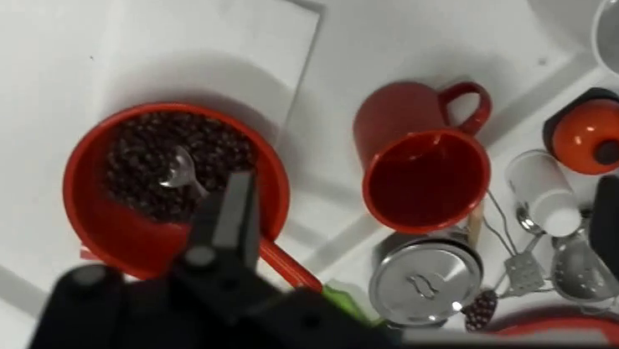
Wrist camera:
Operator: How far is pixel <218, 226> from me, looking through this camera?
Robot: About 131 mm.
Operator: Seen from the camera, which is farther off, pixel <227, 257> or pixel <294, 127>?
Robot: Pixel <294, 127>.
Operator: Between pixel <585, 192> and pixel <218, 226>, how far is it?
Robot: About 465 mm.
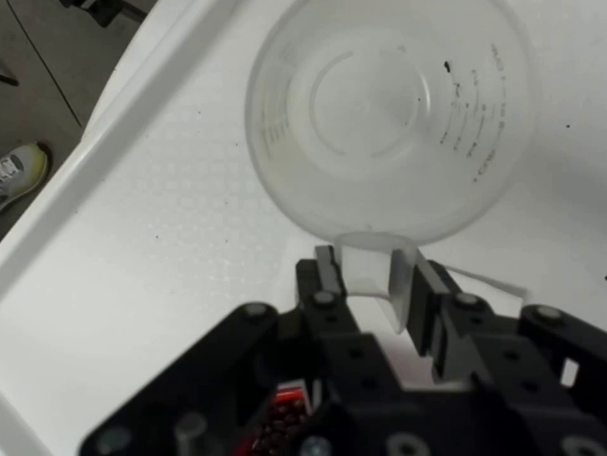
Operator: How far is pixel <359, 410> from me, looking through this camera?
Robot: About 82 mm.
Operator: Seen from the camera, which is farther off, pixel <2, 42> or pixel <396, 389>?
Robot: Pixel <2, 42>.
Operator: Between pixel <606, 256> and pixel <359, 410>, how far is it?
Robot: About 245 mm.
